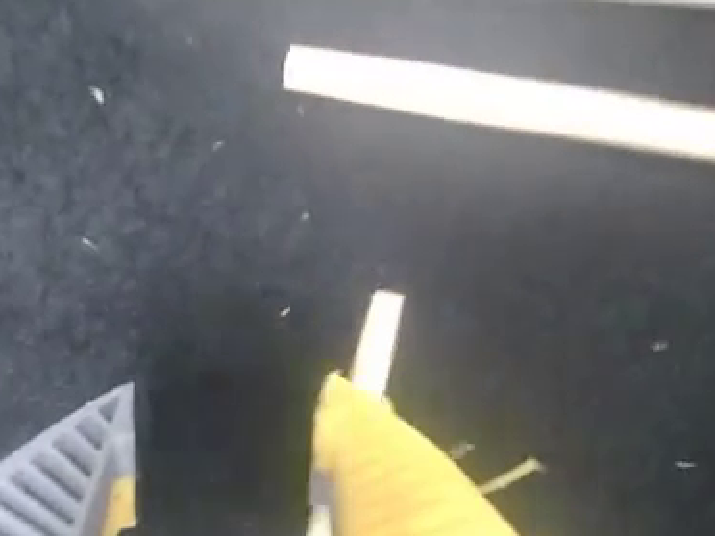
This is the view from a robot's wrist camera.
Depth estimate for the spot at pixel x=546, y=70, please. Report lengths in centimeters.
~12.8 centimeters
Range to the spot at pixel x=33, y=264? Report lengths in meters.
~0.120 meters
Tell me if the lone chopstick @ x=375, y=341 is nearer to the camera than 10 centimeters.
No
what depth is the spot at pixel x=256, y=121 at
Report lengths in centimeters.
~12.1 centimeters
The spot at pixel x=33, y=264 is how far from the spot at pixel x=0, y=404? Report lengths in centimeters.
~2.3 centimeters
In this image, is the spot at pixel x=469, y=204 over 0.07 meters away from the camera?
Yes
